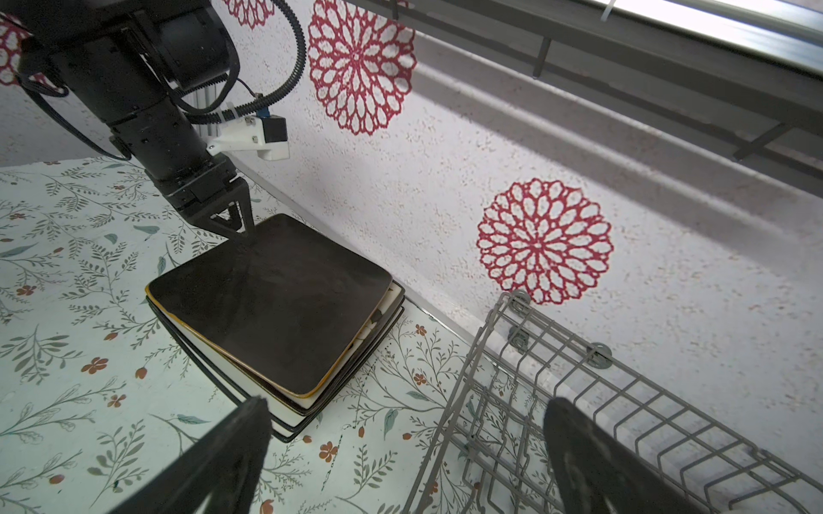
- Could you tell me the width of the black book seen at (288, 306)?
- 210 millimetres.
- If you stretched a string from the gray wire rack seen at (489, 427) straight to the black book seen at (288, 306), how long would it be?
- 276 millimetres.
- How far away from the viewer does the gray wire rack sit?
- 350 millimetres.
